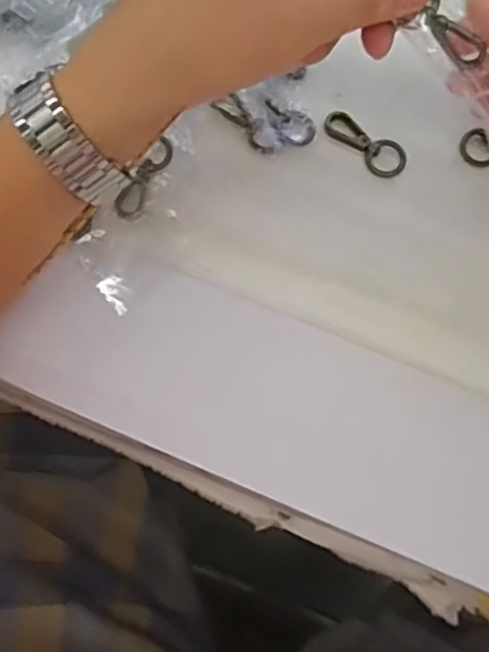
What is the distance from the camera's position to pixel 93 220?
0.369 m

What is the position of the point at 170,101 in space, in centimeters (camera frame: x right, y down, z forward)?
(-3.1, -9.4, 28.3)

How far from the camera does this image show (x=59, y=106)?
0.275m

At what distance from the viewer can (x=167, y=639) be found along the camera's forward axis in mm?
487

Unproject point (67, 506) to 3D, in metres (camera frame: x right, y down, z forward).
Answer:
(-0.118, 0.118, 0.496)

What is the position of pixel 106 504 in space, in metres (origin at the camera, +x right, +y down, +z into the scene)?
(-0.095, 0.122, 0.514)

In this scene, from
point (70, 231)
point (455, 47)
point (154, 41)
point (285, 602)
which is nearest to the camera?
point (154, 41)

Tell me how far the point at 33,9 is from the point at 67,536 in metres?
0.331

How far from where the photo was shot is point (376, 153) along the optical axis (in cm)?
37.9

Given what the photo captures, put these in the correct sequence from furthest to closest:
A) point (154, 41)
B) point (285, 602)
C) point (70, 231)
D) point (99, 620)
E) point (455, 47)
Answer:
point (285, 602) → point (99, 620) → point (70, 231) → point (455, 47) → point (154, 41)

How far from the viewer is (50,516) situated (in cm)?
48.6

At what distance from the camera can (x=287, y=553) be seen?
94.3 centimetres

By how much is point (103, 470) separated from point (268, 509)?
0.526ft

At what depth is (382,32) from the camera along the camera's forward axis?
0.297 m

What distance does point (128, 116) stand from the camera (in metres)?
0.282

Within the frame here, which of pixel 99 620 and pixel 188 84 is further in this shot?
pixel 99 620

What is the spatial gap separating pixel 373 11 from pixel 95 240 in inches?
7.13

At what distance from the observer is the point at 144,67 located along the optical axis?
0.885 ft

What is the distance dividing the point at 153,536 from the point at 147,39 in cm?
37.7

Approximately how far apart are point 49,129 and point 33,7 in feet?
0.469

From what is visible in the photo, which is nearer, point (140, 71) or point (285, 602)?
point (140, 71)

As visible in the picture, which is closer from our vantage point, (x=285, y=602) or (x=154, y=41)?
(x=154, y=41)

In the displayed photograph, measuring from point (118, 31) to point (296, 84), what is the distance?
148mm
